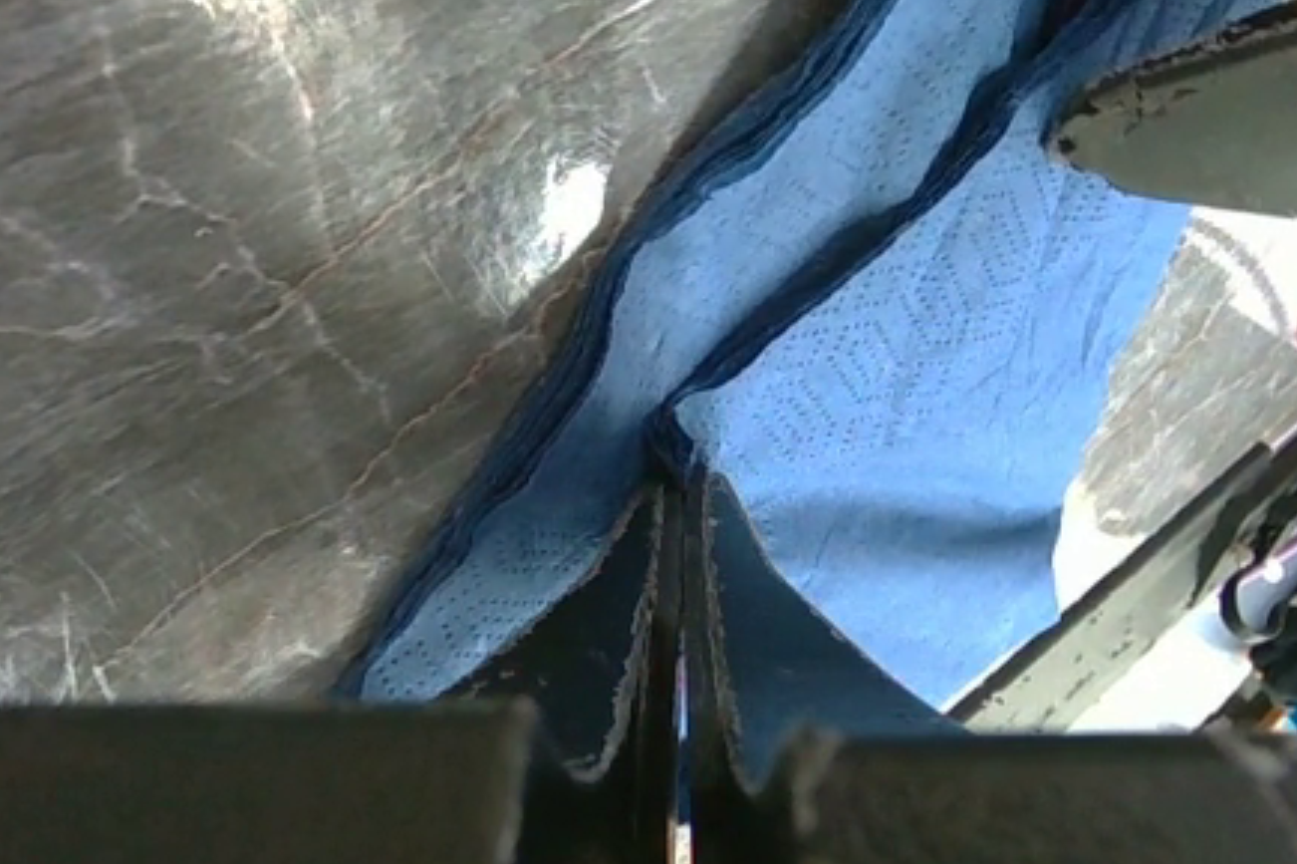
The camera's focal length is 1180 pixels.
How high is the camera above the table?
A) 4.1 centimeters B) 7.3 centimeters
B
